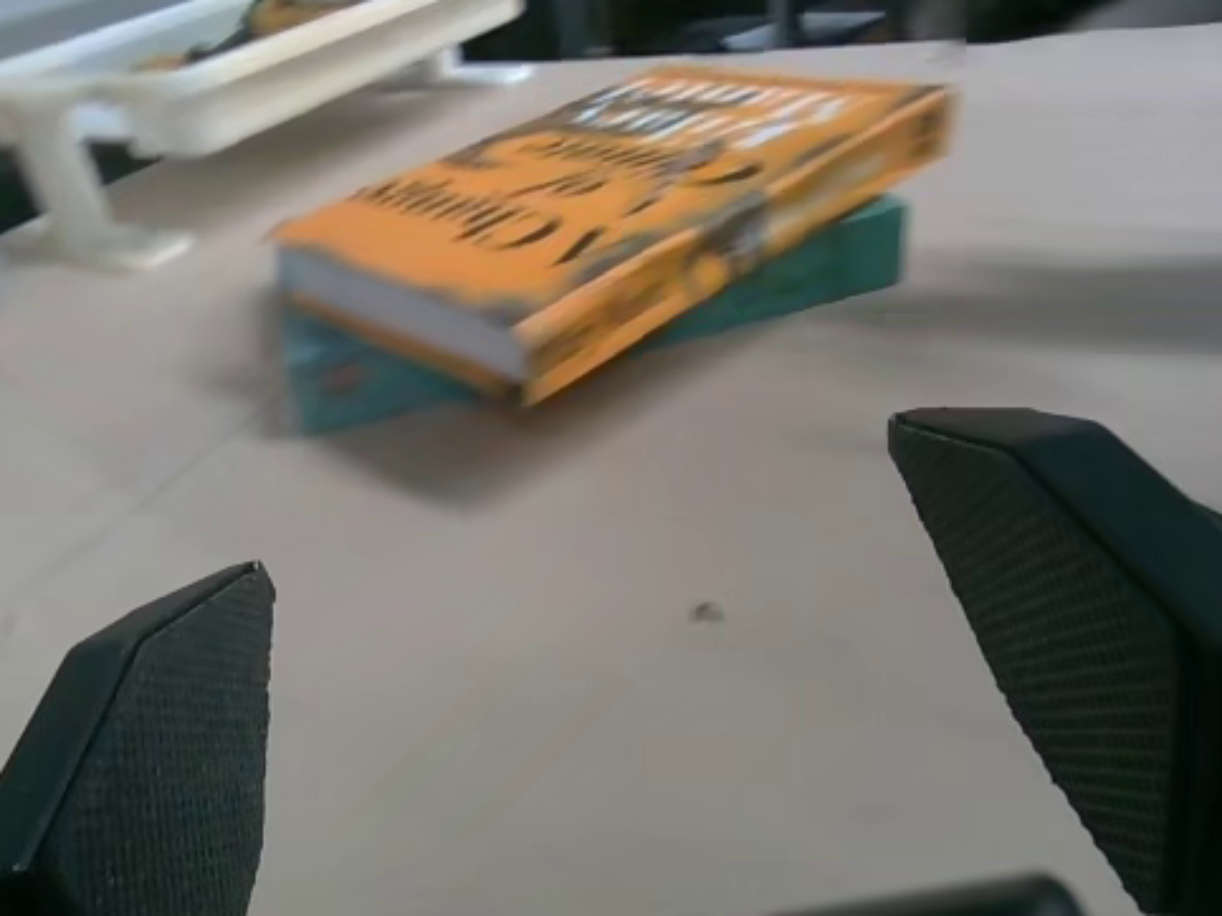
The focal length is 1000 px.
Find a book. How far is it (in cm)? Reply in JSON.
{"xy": [522, 259], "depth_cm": 32.1}
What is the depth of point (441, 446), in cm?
33.2
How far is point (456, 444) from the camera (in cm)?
33.1
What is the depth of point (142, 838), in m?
0.07
